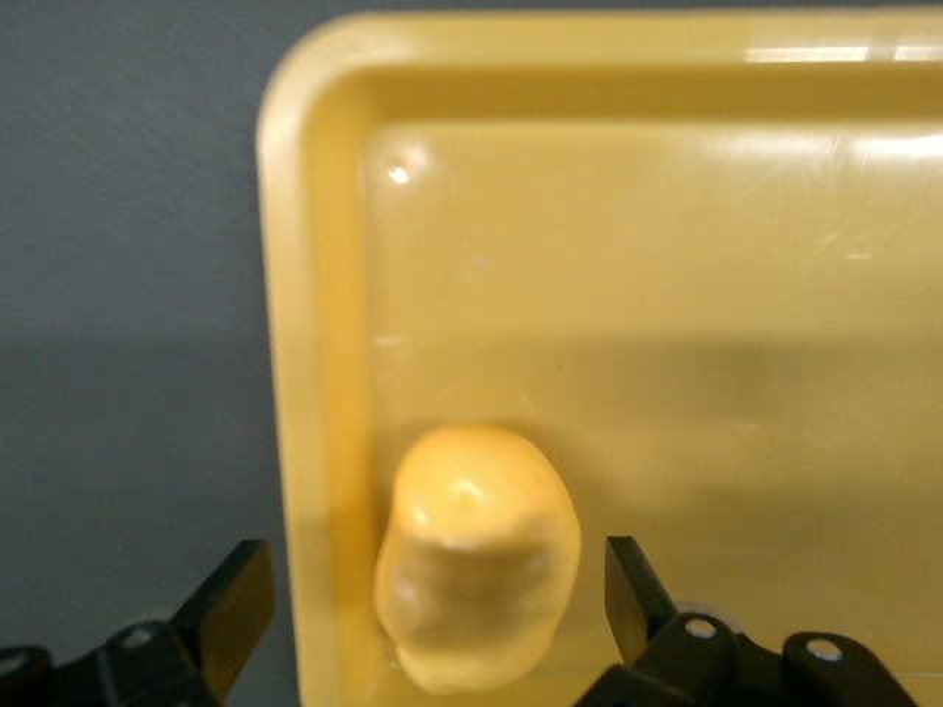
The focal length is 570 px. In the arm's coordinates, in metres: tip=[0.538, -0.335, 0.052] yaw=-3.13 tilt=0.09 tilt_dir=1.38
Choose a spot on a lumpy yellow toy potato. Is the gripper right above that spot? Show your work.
Lumpy yellow toy potato: at (475, 557)
Spot straight below the gripper: (445, 540)
Gap right in the picture ≈ 0.010 m
Gap up in the picture ≈ -0.005 m
Picture right, in the arm's axes = (cos(yaw), sin(yaw)) = (cos(-3.13), sin(-3.13)) = (-1.000, -0.012)
Picture up, in the arm's axes = (-sin(yaw), cos(yaw)) = (0.012, -1.000)
Move = gap right × picture right + gap up × picture up = 0.010 × (-1.000, -0.012) + (-0.005) × (0.012, -1.000) = (-0.010, 0.005) m
Goal = tip + move = (0.538, -0.335) + (-0.010, 0.005) = (0.528, -0.330) m
Distance to move = √((-0.010)² + 0.005²) = 0.011 m
Lined up (within 0.02 m)? 0.011 < 0.02, so yes
